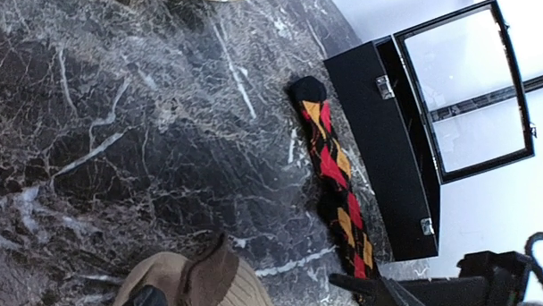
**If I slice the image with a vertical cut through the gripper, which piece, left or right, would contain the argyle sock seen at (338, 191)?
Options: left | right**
right

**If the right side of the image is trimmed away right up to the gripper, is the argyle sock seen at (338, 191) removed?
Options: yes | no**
yes

